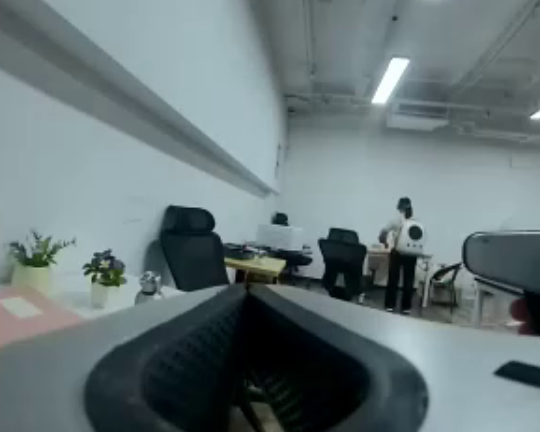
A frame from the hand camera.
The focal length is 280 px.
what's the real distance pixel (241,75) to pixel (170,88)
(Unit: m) About 1.07 metres
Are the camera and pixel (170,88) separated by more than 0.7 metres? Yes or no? Yes
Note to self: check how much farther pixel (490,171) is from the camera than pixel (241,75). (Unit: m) About 2.43 metres
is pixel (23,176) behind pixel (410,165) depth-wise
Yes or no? No
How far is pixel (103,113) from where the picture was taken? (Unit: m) About 0.87 metres
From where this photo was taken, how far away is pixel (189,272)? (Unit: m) About 1.43 metres
